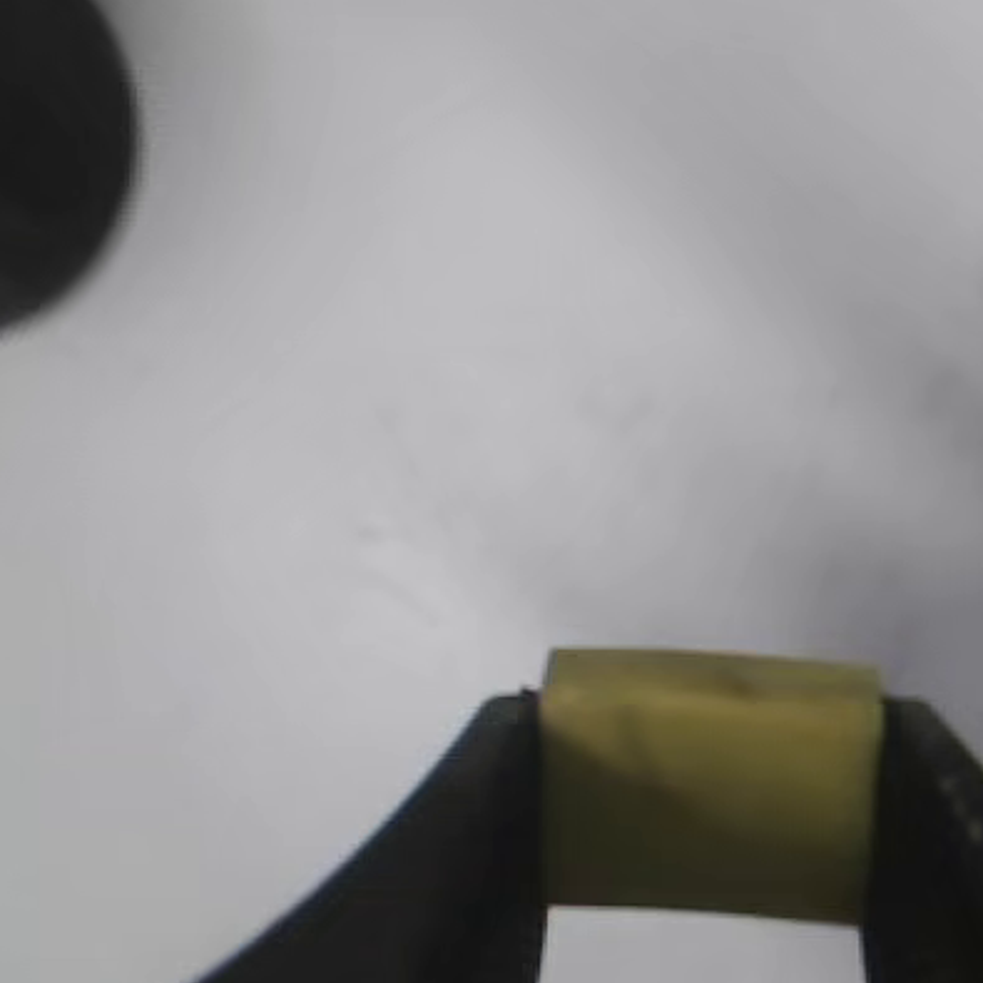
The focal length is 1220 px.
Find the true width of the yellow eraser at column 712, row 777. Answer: That'd be about 0.029m.
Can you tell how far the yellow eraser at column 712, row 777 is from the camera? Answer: Depth: 0.108m.
